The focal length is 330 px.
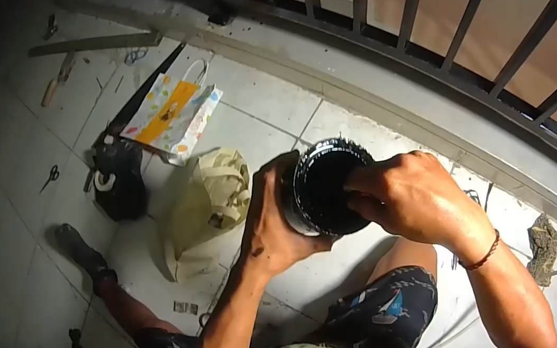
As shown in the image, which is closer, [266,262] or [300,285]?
[266,262]

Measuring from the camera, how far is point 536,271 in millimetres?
619

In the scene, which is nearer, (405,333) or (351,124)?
(405,333)

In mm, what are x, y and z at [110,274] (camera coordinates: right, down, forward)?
(-520, 286, 854)

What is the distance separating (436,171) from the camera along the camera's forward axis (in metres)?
0.246

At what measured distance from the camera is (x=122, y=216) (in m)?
0.944

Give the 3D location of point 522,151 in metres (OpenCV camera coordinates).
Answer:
(0.550, -0.061, 0.587)

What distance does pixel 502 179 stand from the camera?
0.676 meters

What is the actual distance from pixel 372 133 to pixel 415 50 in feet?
0.975

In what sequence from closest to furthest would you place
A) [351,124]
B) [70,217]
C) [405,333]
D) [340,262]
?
1. [405,333]
2. [340,262]
3. [351,124]
4. [70,217]

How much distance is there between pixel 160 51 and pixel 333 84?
2.261ft

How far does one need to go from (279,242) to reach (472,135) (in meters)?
0.550

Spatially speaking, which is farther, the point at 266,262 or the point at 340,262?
the point at 340,262

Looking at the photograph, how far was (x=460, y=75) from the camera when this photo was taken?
1.752ft

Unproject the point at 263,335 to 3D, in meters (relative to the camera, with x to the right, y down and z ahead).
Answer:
(-0.044, 0.344, 0.639)

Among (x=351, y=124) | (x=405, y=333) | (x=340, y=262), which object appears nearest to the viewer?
(x=405, y=333)

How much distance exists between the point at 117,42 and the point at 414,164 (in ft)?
4.389

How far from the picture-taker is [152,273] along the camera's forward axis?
89.0cm

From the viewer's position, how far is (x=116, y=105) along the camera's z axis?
3.474 feet

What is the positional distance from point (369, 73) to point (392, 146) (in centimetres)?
20.4

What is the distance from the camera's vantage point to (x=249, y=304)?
34.3 cm

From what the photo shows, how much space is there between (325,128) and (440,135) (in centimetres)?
30.5

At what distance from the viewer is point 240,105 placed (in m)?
0.928
